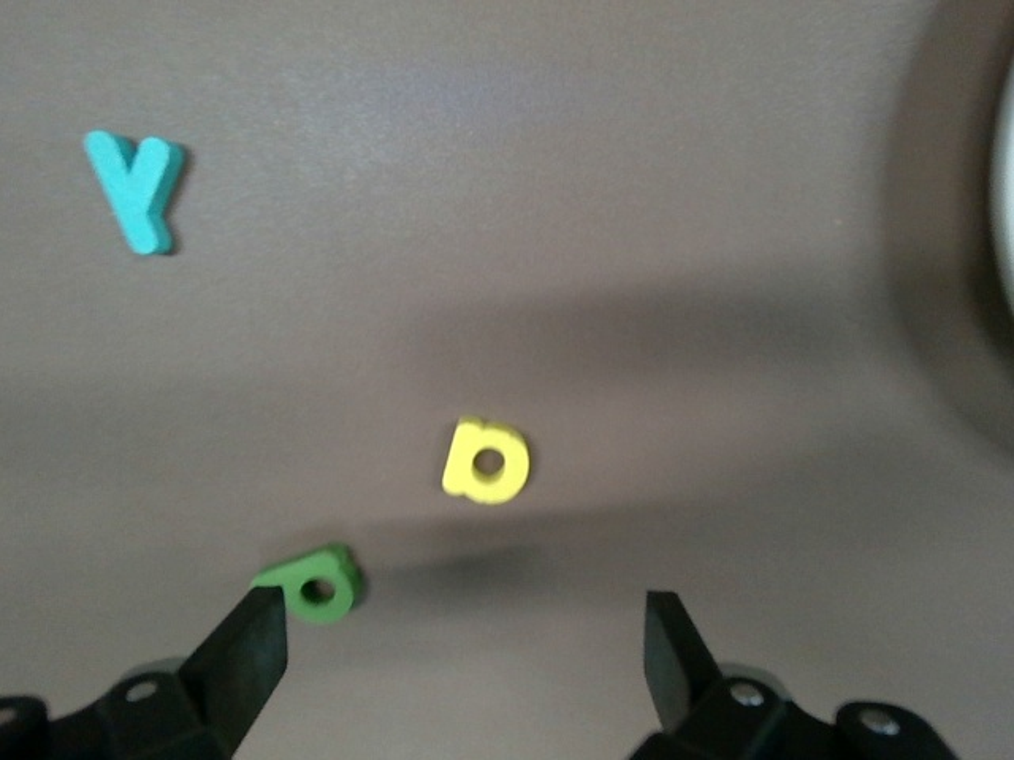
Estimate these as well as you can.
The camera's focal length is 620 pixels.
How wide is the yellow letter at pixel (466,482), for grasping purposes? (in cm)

Somewhere near 2.5cm.

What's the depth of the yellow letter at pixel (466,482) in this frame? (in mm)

It's about 192mm away.

